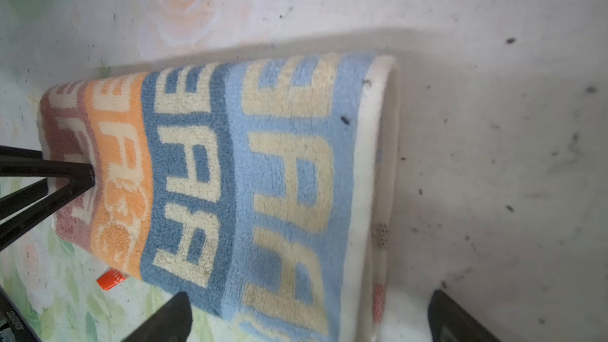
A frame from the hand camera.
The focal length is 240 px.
Along the hand's own axes, what displacement gets it to the towel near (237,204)?
Options: left by 0.034 m, up by 0.018 m, forward by 0.036 m | right by 0.034 m, up by 0.018 m, forward by 0.036 m
-> left by 0.034 m, up by 0.018 m, forward by 0.036 m
gripper pushed 0.1 m where it points... still short of the small orange tag?
Options: No | Yes
-> No
teleop check: sideways distance from claw to the small orange tag?
Options: right by 0.161 m | left by 0.161 m
-> left by 0.161 m
